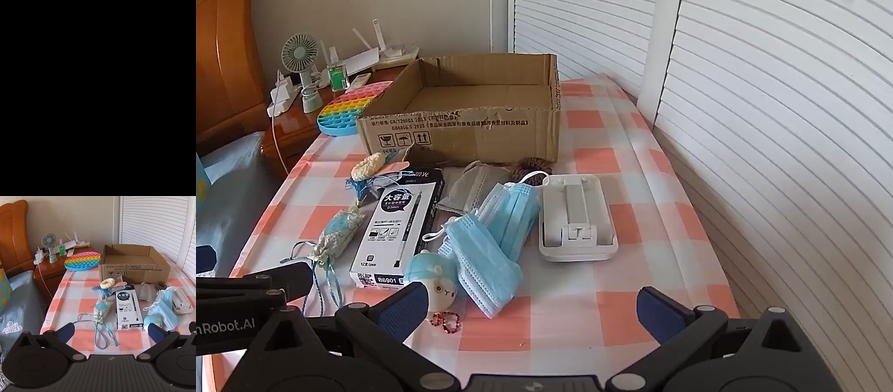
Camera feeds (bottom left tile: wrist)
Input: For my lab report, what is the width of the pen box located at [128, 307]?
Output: 6.2 centimeters.
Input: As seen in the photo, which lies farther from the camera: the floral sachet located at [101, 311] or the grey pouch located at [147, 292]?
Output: The grey pouch.
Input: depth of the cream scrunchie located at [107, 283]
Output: 33.2 centimeters.
